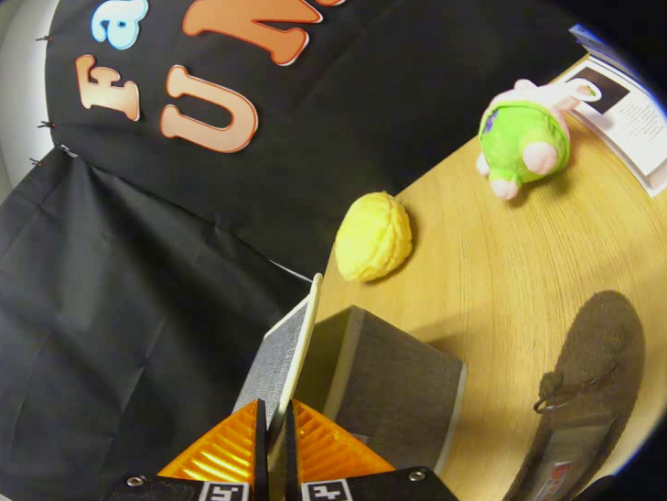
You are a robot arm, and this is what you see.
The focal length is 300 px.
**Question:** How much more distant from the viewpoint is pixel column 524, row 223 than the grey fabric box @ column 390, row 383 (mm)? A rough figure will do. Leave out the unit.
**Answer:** 133

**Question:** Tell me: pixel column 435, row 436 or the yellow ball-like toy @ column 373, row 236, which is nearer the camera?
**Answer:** pixel column 435, row 436

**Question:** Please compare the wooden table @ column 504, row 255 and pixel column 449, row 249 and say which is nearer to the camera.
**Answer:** wooden table @ column 504, row 255

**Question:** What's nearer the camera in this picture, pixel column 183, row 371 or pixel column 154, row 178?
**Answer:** pixel column 183, row 371

